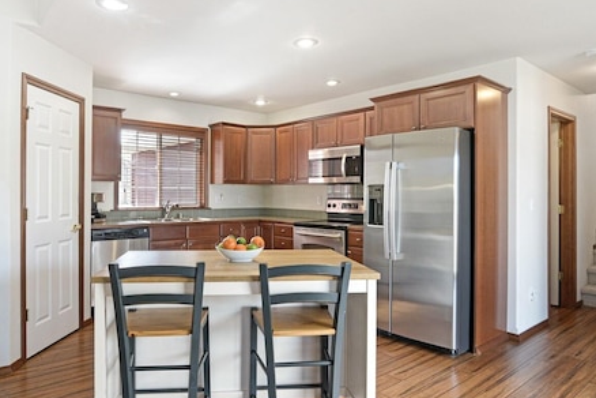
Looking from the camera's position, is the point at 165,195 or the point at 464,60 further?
the point at 165,195

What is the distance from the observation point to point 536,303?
4413 mm

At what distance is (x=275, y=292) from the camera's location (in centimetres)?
213

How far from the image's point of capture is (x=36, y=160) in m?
3.14

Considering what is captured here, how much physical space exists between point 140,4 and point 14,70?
115cm

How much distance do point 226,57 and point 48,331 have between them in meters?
2.83

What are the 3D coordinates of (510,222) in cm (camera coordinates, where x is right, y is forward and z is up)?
(193, 402, -21)

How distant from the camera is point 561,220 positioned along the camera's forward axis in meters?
5.22

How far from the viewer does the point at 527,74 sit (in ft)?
13.3

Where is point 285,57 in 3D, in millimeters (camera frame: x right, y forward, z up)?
(-127, 3769, 1301)

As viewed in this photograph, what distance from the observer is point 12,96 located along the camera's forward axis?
2845mm

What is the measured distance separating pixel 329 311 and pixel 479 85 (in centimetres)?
242

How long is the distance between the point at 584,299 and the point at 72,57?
6.26 meters

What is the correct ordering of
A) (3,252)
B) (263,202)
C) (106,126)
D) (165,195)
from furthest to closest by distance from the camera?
(263,202), (165,195), (106,126), (3,252)

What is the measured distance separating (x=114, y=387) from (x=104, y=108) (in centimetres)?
325

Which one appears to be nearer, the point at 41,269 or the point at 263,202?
the point at 41,269

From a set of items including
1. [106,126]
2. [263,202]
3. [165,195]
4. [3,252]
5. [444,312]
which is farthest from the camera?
[263,202]

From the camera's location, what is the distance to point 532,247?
4293 mm

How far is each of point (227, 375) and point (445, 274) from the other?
2.04 m

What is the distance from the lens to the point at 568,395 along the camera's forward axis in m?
3.03

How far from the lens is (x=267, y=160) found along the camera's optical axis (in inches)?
239

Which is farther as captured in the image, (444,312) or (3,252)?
(444,312)

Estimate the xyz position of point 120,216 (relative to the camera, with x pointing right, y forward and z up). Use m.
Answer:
(-2.23, 5.03, -0.21)
